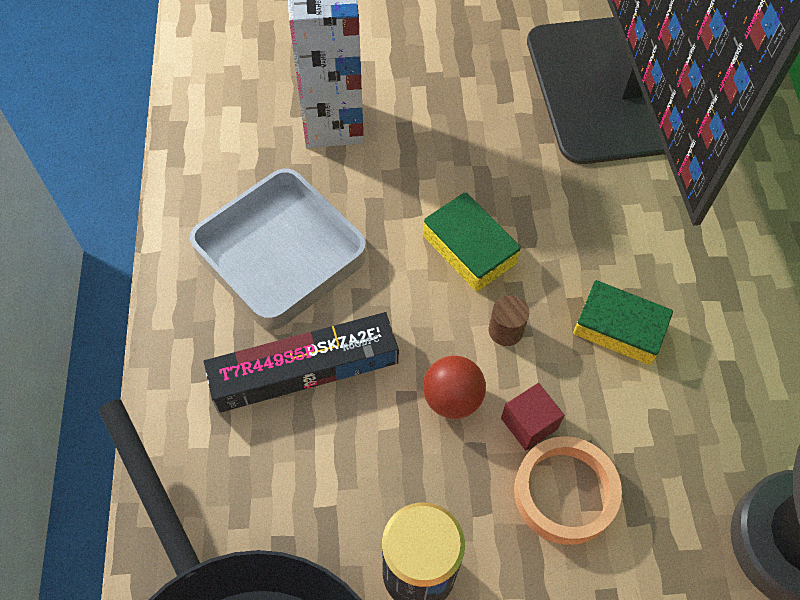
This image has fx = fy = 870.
the monitor at (x=681, y=78) range from camera ... 85.8 centimeters
the can at (x=421, y=552) range from camera ... 68.1 centimeters
the box at (x=301, y=362) range from camera ... 85.2 centimeters
the point at (x=355, y=18) range from camera ... 85.5 centimeters
